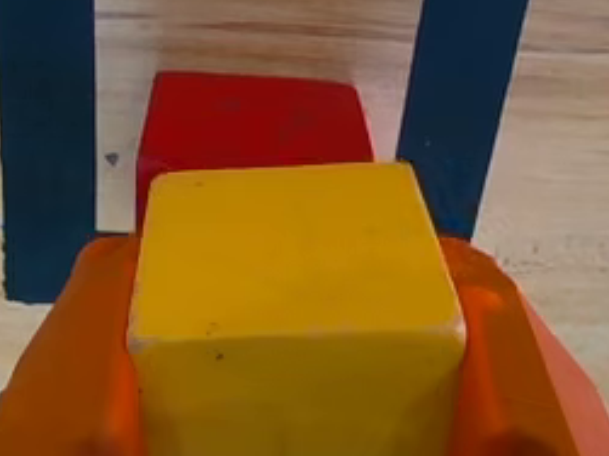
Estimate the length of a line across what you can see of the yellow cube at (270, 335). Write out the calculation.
Actual size ≈ 4.0 cm
Edge pixels: (127, 335), (464, 335)
Apparent size = 464 - 127 = 337 px
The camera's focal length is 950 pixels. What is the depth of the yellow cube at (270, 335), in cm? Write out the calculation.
Distance from the camera = focal length × actual size / apparent size = 950 × 4.0 / 337 = 11.3 cm
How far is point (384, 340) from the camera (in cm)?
11.3
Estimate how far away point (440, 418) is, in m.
0.119
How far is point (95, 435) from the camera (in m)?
0.101
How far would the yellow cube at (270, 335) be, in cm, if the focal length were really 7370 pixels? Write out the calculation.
Distance from the camera = focal length × actual size / apparent size = 7370 × 4.0 / 337 = 87.5 cm
